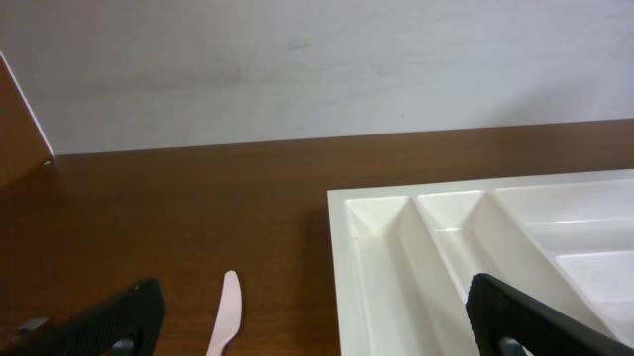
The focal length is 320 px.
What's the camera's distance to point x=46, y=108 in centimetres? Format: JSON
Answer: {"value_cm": 59.1}
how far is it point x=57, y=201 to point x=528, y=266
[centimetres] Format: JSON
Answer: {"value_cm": 62.1}
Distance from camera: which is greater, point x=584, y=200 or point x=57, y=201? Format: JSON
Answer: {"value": "point x=57, y=201"}
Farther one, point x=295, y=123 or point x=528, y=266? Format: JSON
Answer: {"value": "point x=295, y=123"}
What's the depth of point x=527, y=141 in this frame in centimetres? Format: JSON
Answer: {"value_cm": 54.6}
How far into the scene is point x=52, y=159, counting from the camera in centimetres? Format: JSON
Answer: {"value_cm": 62.6}
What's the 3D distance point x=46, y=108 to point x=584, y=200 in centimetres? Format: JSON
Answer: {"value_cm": 84.8}
